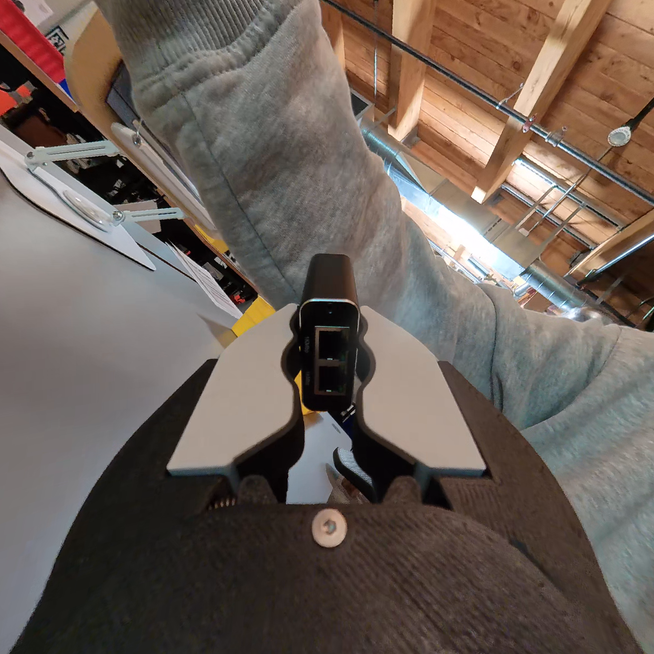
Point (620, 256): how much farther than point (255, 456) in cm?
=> 205.1cm
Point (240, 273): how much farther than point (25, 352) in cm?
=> 276.2cm
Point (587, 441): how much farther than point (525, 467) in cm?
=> 19.3cm
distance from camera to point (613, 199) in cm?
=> 244.1cm
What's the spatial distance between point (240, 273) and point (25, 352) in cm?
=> 289.5cm
